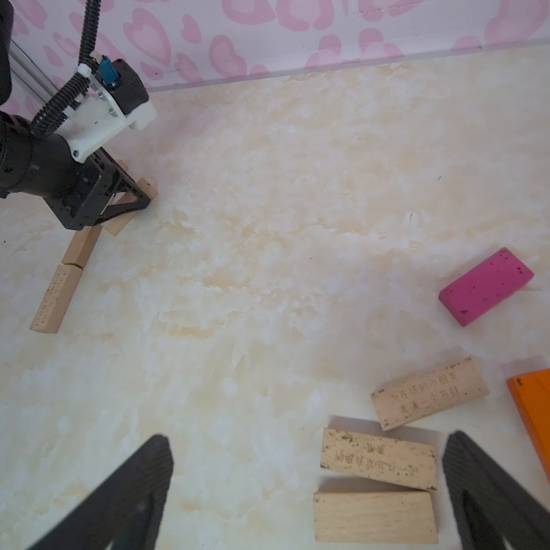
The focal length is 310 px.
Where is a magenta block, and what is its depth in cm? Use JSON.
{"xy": [486, 285], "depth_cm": 23.2}
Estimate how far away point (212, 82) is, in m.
0.50
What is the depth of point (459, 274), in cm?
25.7
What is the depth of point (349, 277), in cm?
28.2
